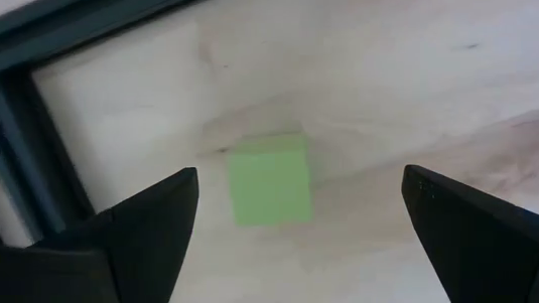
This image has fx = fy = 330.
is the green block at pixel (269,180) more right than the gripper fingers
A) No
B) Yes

A

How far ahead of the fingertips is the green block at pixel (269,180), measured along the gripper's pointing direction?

0.009 metres

